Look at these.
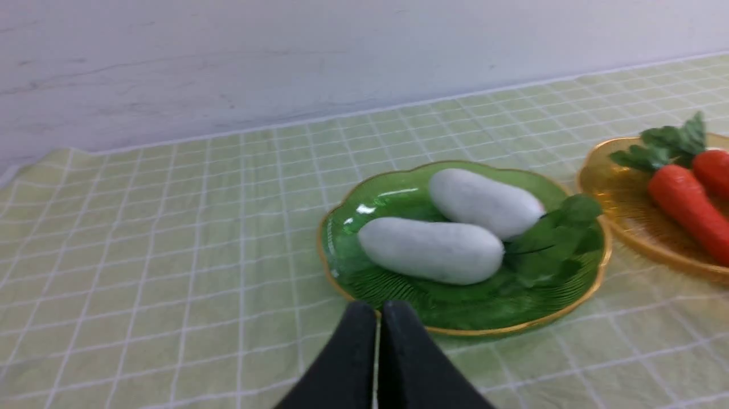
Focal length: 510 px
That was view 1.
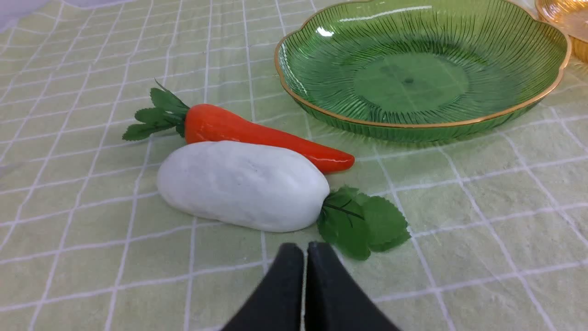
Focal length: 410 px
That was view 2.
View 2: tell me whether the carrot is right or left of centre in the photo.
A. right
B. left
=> B
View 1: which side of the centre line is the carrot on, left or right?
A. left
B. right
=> B
